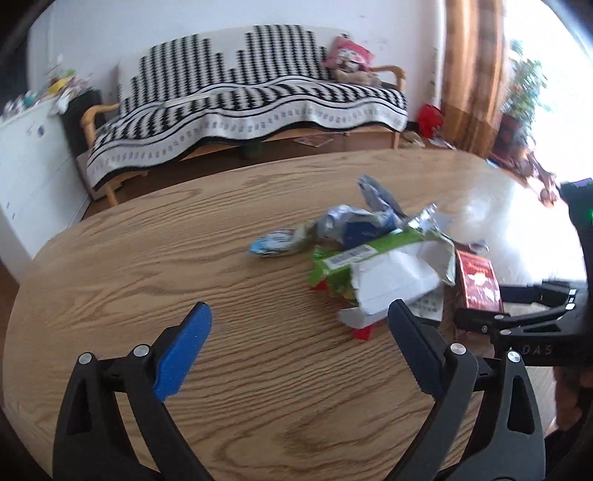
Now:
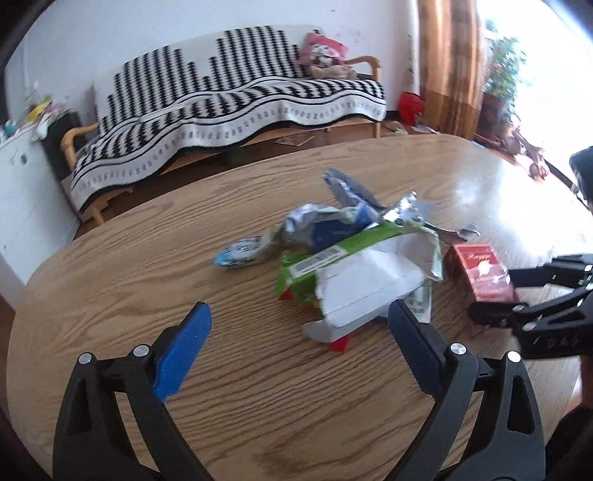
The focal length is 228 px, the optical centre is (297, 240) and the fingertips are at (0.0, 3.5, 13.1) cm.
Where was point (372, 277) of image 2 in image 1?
[397, 275]
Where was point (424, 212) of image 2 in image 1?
[441, 224]
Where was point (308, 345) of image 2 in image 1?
[334, 332]
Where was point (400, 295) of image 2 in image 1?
[418, 294]
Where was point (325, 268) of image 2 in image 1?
[359, 263]
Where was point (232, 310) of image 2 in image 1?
[265, 296]
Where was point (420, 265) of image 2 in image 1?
[436, 269]
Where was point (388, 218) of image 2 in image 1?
[411, 225]
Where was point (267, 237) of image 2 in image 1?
[301, 231]
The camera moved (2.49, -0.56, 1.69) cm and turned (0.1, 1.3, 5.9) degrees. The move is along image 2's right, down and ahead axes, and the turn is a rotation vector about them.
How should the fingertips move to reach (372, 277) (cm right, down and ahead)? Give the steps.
Same point in image 1: (397, 275)
Lens distortion: too large to triangulate
Depth by eye ≈ 13.9 cm
Right of the camera ≈ 4.8 cm
Down from the camera ≈ 2.4 cm
Offset = (right, down, depth) - fingertips = (4.8, 2.4, 13.9) - (0.0, 3.5, 13.1) = (4.8, -1.1, 0.8) cm
Between the fingers? maybe
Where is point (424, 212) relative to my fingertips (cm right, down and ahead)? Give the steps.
Same point in image 1: (441, 224)
Lens distortion: too large to triangulate
Depth by eye ≈ 21.7 cm
Right of the camera ≈ 13.7 cm
Down from the camera ≈ -3.0 cm
Offset = (right, down, depth) - fingertips = (13.7, -3.0, 21.7) - (0.0, 3.5, 13.1) = (13.7, -6.5, 8.6) cm
Between the fingers? no
